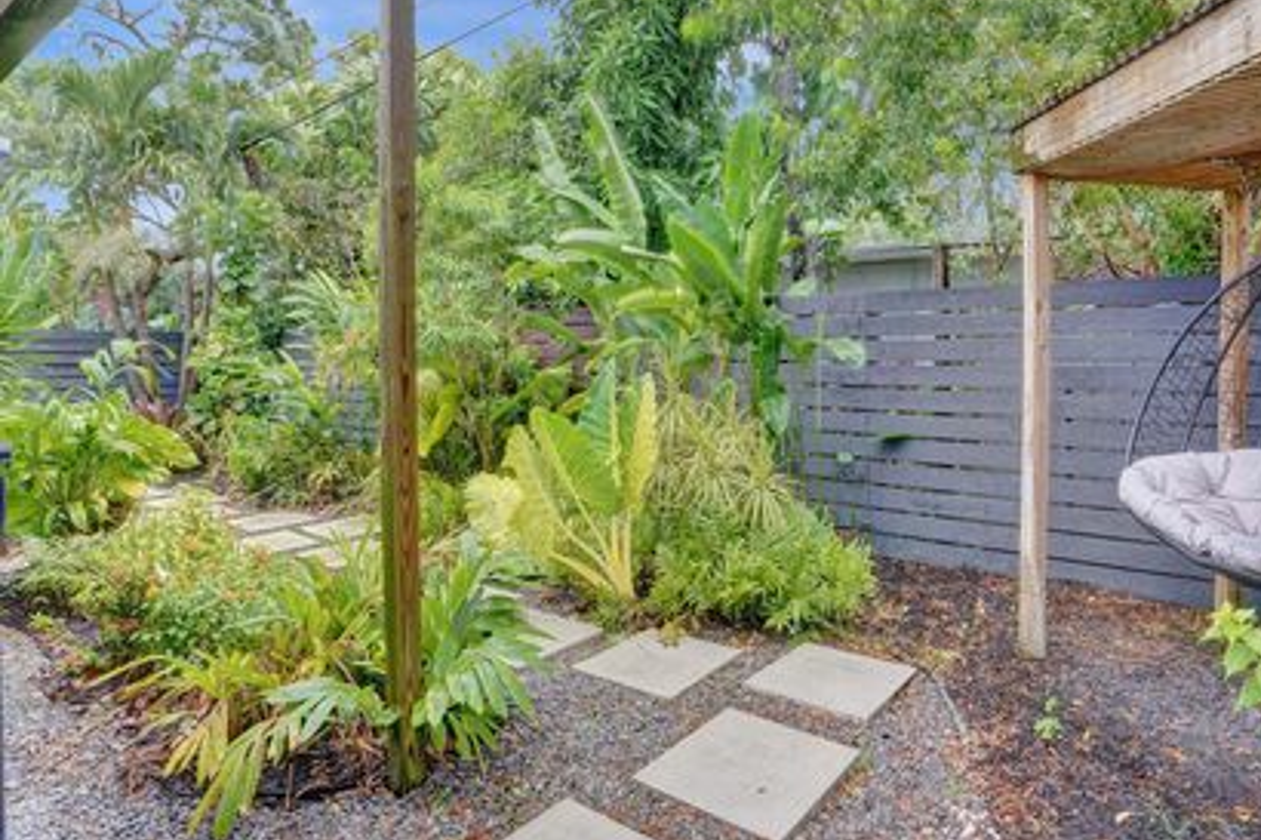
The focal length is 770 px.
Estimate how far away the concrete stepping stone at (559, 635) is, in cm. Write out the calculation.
Endpoints: (534, 629), (600, 629)
Actual span ≈ 28.2 cm
Span in the image = 600 − 534 = 66 px
Distance from the camera = focal length × actual span / span in the image = 770 × 28.2 / 66 = 329.0 cm
